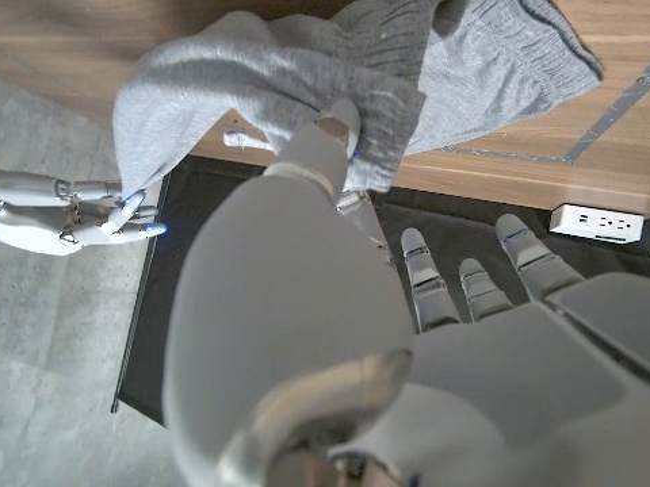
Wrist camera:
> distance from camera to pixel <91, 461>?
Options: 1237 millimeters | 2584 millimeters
1237 millimeters
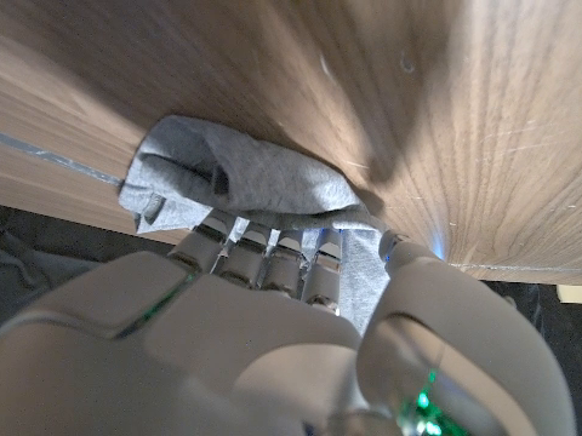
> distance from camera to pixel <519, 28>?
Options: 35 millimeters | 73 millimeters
73 millimeters
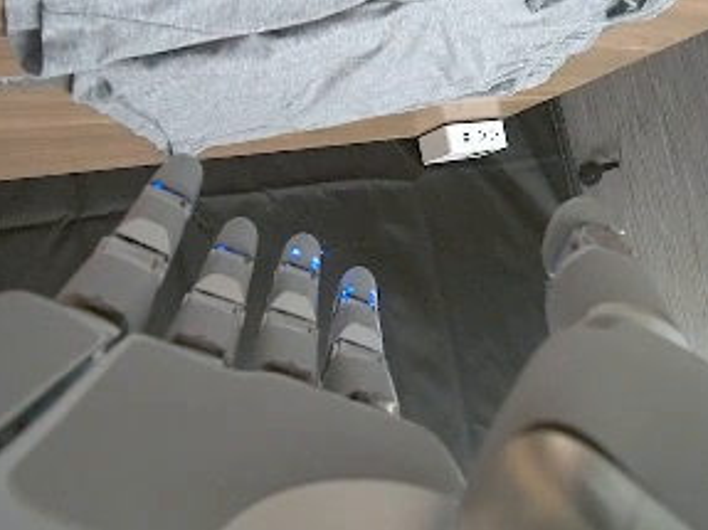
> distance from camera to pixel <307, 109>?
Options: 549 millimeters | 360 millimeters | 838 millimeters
549 millimeters
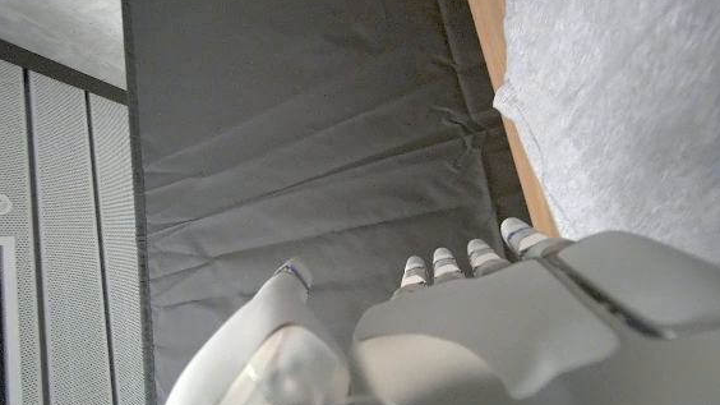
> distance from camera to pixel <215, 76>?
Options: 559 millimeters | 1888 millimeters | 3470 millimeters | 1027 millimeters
559 millimeters
